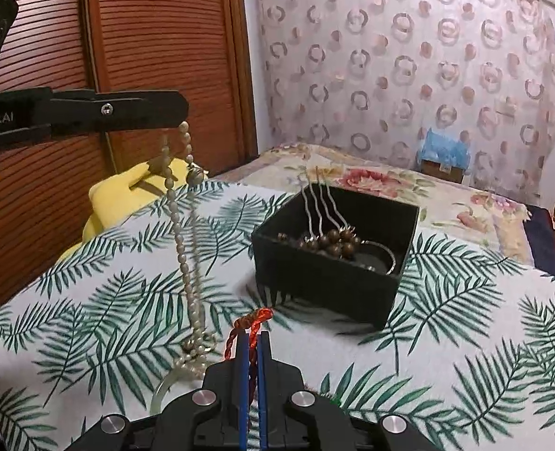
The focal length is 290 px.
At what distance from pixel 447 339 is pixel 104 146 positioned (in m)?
1.022

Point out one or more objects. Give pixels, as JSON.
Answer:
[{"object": "black box", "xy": [337, 252]}, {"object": "pearl necklace", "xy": [180, 246]}, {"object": "red cord", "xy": [251, 323]}]

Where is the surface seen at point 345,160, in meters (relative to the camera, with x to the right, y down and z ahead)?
(0.338, -0.326, 1.407)

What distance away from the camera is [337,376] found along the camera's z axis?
185 millimetres

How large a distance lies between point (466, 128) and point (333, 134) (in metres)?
1.018

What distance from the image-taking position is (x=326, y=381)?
18.3cm

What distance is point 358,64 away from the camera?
1800 mm

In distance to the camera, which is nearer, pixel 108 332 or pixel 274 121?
pixel 108 332

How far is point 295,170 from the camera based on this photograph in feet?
4.183

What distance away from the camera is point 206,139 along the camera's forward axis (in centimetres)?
122.9

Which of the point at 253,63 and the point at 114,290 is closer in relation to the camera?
the point at 114,290

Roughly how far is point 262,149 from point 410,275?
7.754 ft

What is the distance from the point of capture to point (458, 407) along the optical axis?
14.8cm

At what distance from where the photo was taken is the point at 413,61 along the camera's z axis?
1.604 metres

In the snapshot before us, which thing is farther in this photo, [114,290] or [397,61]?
[397,61]

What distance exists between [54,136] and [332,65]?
2201 millimetres

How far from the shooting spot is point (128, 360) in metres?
0.197

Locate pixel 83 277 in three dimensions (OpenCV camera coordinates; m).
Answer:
(-0.237, 0.057, 0.297)
